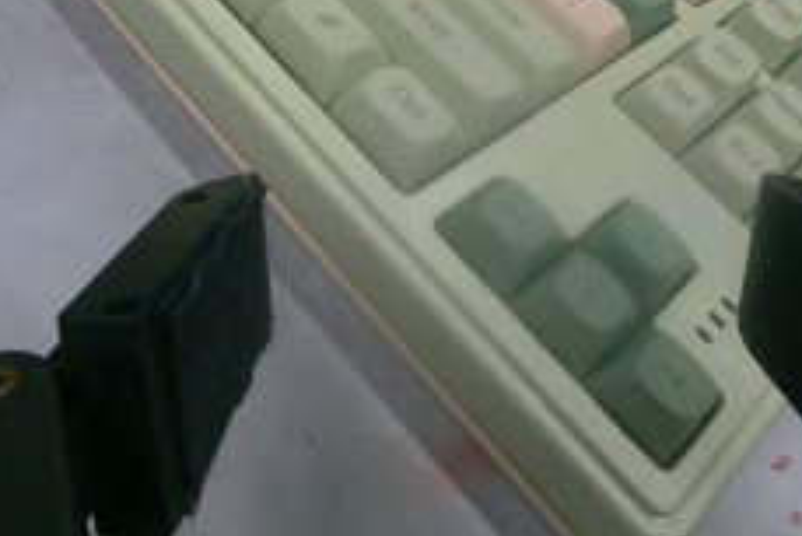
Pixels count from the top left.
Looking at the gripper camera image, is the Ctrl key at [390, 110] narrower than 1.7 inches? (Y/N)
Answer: Y
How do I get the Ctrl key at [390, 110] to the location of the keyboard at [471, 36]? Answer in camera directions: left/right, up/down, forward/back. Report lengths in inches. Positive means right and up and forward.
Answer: [0.6, 0.7, 0.7]
